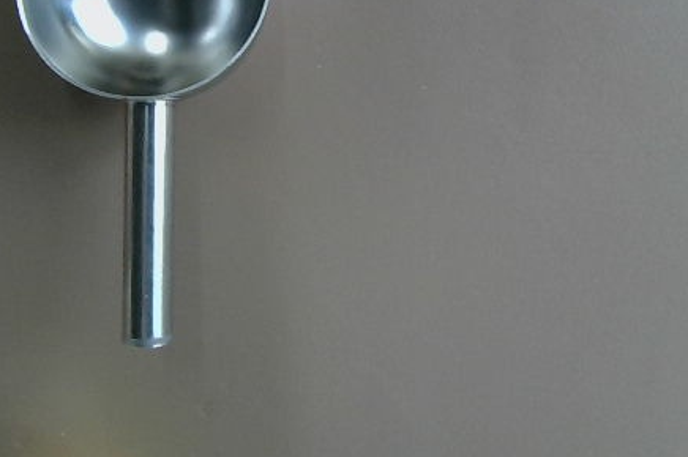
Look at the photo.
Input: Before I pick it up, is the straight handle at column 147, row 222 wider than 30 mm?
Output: No.
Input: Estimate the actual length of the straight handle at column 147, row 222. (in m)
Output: 0.096
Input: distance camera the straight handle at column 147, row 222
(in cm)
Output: 28.3
